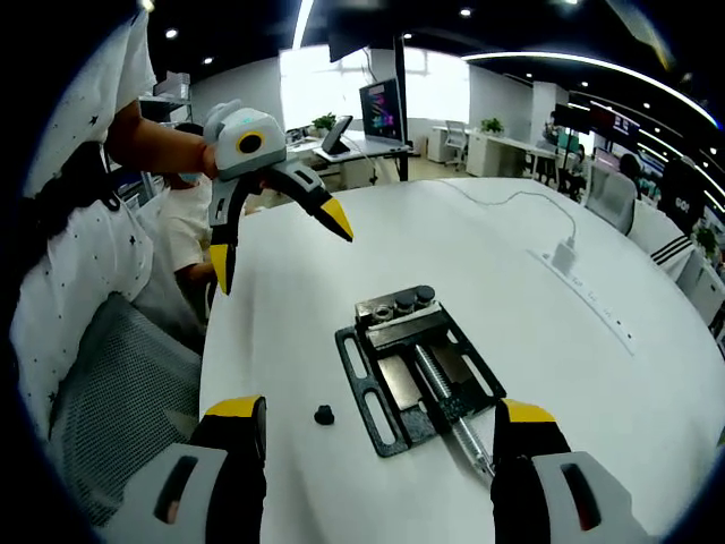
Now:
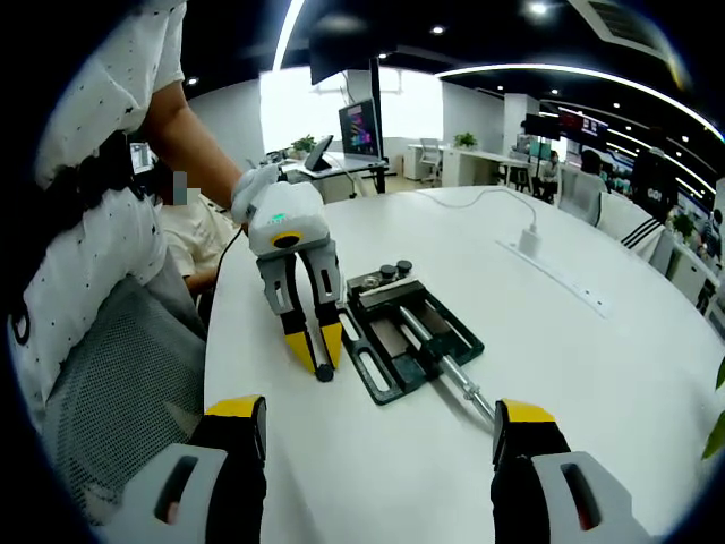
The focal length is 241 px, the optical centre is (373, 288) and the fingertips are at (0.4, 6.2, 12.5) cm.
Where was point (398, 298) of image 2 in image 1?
[414, 335]
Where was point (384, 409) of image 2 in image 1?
[387, 463]
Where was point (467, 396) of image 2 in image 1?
[478, 465]
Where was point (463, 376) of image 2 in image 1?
[478, 444]
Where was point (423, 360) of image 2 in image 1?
[435, 417]
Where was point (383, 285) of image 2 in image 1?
[398, 317]
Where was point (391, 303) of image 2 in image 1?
[405, 341]
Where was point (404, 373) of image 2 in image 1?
[413, 431]
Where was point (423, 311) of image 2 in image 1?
[442, 348]
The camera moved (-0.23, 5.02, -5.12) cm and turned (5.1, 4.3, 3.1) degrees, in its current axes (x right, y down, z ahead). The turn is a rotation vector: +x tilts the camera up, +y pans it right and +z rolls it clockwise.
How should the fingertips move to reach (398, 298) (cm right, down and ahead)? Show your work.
Same point in image 1: (414, 335)
Lens distortion: small
Without the rotation = (414, 335) rotated by (-5.1, -4.3, -3.1) degrees = (399, 355)
Disparity in y = 355 - 298 = 57 px
Pixels from centre = 355 - 288 = 67 px
Depth = (focal length · move down - pixels from centre · move ahead) / disparity = (241 · 5.02 - 67 · (-5.12)) / 57 = (1209.82 - (-343.04)) / 57 = 1552.86 / 57 = 27.2 cm
Right of the camera = (x - centre x) · depth / focal length = (398 - 373) · 27.2 / 241 = 2.8 cm
Down from the camera = (y - centre y) · depth / focal length = (298 - 288) · 27.2 / 241 = 1.1 cm
From the fingertips = (right, down, depth) - fingertips = (2.8, 1.1, 27.2) - (0.4, 6.2, 12.5) = (2.4, -5.1, 14.7) cm
If I closed now, would that point be between the fingertips? no
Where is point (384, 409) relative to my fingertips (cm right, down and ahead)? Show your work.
Same point in image 1: (387, 463)
Lens distortion: too large to triangulate
Estimated depth ≈ 20.5 cm
Right of the camera ≈ 1.0 cm
Down from the camera ≈ 11.4 cm
From the fingertips = (right, down, depth) - fingertips = (1.0, 11.4, 20.5) - (0.4, 6.2, 12.5) = (0.6, 5.2, 8.0) cm
If I closed now, would that point be between the fingertips? no
